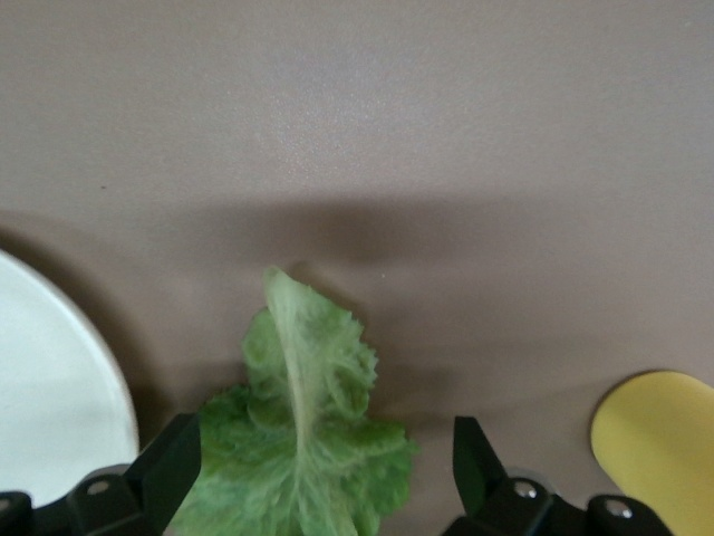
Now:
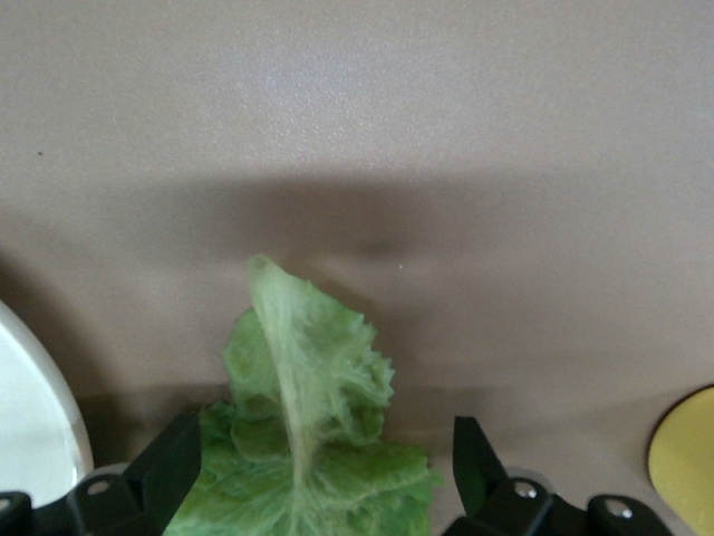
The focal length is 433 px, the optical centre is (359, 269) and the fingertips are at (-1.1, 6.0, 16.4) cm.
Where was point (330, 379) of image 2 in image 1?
[326, 363]
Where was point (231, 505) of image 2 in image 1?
[246, 468]
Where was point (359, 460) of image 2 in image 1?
[350, 431]
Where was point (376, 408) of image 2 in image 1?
[363, 388]
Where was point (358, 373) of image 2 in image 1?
[348, 360]
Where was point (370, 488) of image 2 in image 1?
[359, 453]
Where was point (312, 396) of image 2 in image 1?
[312, 377]
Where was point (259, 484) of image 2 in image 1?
[269, 451]
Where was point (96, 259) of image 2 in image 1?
[142, 269]
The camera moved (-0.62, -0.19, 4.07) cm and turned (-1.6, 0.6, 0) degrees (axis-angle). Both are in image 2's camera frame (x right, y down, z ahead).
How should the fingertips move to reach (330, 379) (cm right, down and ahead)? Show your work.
In image 1: (326, 363)
Lens distortion: small
Without the rotation = (326, 363) rotated by (1.6, -0.6, 0) degrees = (322, 350)
Disparity in y = 350 − 379 = -29 px
Pixels from centre = 350 − 269 = 81 px
Depth = (focal length × move down − pixels from centre × move ahead) ÷ disparity = (433 × (-0.19) − 81 × 4.07) ÷ (-29) = (-82.27 − 329.67) ÷ (-29) = -411.94 ÷ (-29) = 14.2 cm
Right of the camera = (x − centre x) × depth ÷ focal length = (330 − 359) × 14.2 ÷ 433 = -1.0 cm
Down from the camera = (y − centre y) × depth ÷ focal length = (379 − 269) × 14.2 ÷ 433 = 3.6 cm
From the fingertips = (right, down, depth) − fingertips = (-1.0, 3.6, 14.2) − (-1.1, 6.0, 16.4) = (0.1, -2.4, -2.2) cm
Between the fingers? no
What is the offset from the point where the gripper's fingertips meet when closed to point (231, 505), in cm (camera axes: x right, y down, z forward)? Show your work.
In image 1: (246, 468)
Lens distortion: small
Without the rotation = (246, 468) rotated by (1.6, -0.6, 0) degrees = (243, 454)
Disparity in y = 454 − 505 = -51 px
Pixels from centre = 454 − 269 = 185 px
Depth = (focal length × move down − pixels from centre × move ahead) ÷ disparity = (433 × (-0.19) − 185 × 4.07) ÷ (-51) = (-82.27 − 752.95) ÷ (-51) = -835.22 ÷ (-51) = 16.4 cm
Right of the camera = (x − centre x) × depth ÷ focal length = (231 − 359) × 16.4 ÷ 433 = -4.8 cm
Down from the camera = (y − centre y) × depth ÷ focal length = (505 − 269) × 16.4 ÷ 433 = 8.9 cm
From the fingertips = (right, down, depth) − fingertips = (-4.8, 8.9, 16.4) − (-1.1, 6.0, 16.4) = (-3.7, 2.9, 0.0) cm
Between the fingers? no
